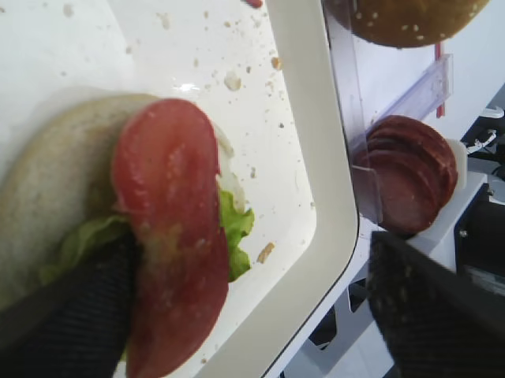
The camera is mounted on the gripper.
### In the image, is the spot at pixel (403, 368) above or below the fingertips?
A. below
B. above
A.

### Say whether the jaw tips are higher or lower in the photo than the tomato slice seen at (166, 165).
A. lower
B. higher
A.

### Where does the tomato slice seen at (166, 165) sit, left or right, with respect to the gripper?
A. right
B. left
B.

